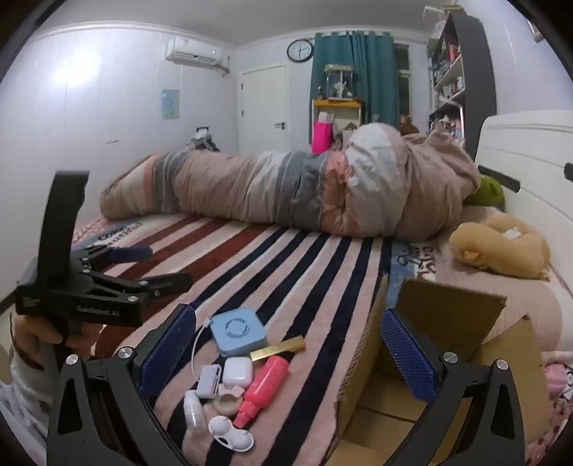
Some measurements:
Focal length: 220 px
[request] Depth of the point at 366,282 from the viewer? Tell me briefly.
[reply] The point at 366,282 sits about 18.7 in away.
[request] Depth of the point at 292,161 from the viewer? Tell me briefly.
[reply] The point at 292,161 sits about 26.9 in away.
[request] Depth of the point at 163,258 from the viewer? Tell me briefly.
[reply] The point at 163,258 sits about 21.7 in away.
[request] Depth of the point at 202,97 from the viewer? Tell me briefly.
[reply] The point at 202,97 sits about 94.2 in away.
[request] Depth of the point at 319,169 from the viewer? Tell me briefly.
[reply] The point at 319,169 sits about 24.9 in away.
[request] Depth of the point at 156,133 from the viewer? Tell me briefly.
[reply] The point at 156,133 sits about 78.6 in away.
